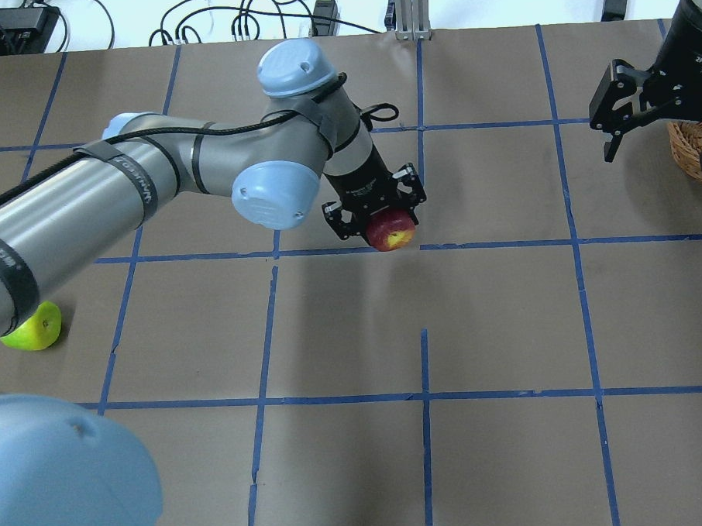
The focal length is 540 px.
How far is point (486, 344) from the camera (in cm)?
81.1
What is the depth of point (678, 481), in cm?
72.2
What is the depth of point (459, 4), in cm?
121.7
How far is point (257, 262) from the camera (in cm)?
89.5
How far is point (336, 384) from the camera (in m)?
0.799
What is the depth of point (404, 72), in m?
1.040
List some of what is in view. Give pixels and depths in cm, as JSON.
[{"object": "green apple", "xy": [41, 331], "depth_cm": 80.7}, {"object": "red yellow apple", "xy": [390, 229], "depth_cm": 77.3}]
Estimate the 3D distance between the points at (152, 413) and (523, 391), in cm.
54.5
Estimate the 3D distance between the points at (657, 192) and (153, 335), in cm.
84.7
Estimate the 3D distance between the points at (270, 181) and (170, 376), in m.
0.462
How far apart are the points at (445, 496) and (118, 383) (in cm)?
51.6
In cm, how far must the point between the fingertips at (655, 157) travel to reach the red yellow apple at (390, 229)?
36.5
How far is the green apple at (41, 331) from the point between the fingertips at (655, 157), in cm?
86.4
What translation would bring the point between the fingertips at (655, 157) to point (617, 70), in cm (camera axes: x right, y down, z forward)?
-6.8, -6.0, -7.9
